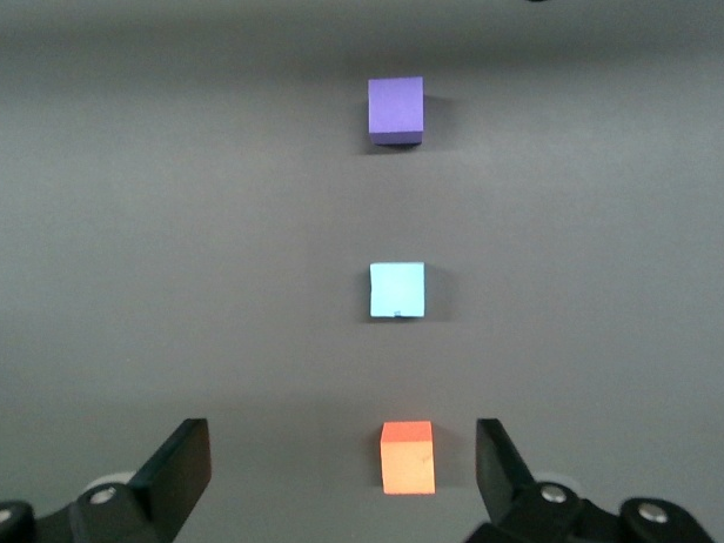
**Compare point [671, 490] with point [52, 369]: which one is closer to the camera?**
point [671, 490]

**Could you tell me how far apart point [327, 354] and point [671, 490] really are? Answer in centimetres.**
45.2cm

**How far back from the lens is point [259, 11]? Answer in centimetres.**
57.6cm

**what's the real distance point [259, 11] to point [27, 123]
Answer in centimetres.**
35.2cm

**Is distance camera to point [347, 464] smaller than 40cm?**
no

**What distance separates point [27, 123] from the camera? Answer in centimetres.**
61.6cm

